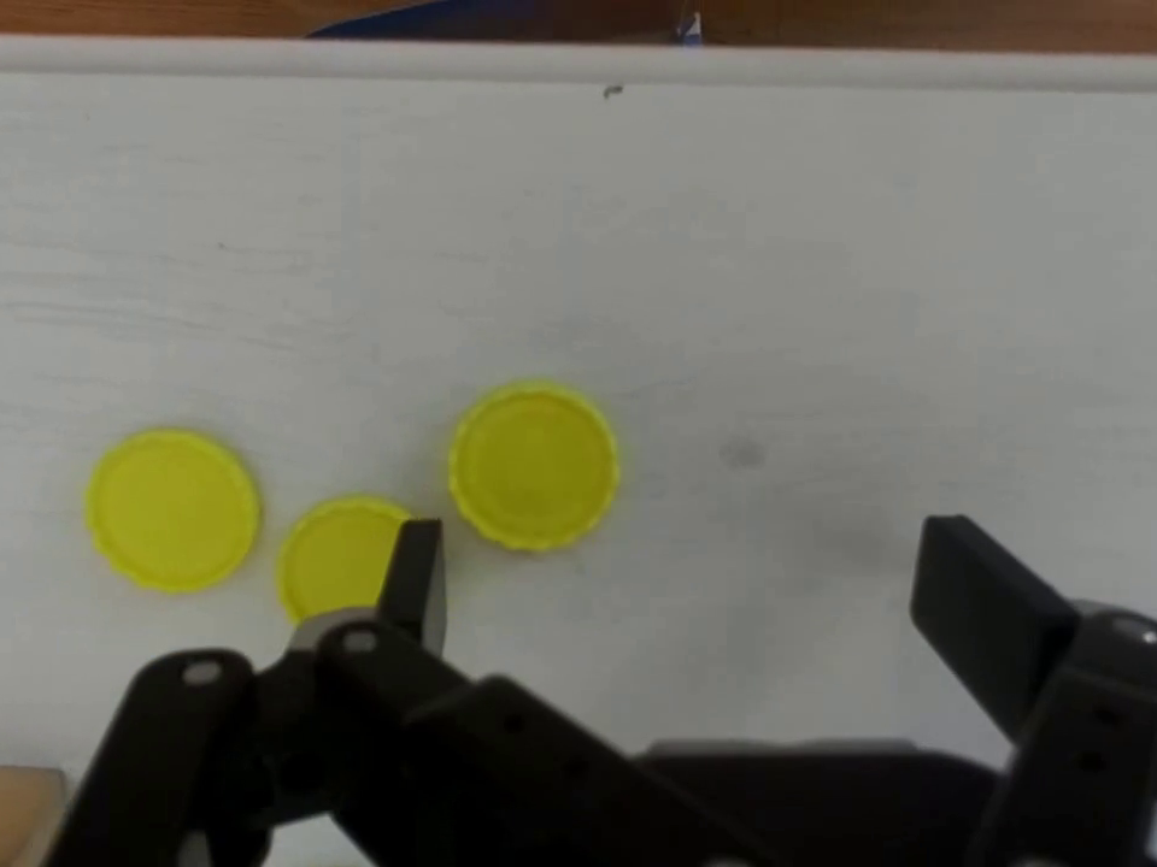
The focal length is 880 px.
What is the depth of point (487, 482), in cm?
16.5
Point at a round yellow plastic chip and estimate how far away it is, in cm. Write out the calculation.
Location: (174, 507)
Endpoints: (95, 471), (248, 548)
Span in pixels = sqrt((248 - 95)**2 + (548 - 471)**2) = 171 px
True span ~ 3.2 cm
Distance from the camera = focal length * true span / span in pixels = 880 * 3.2 / 171 = 16.5 cm
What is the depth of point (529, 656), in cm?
17.9
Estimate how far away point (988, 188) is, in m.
0.155
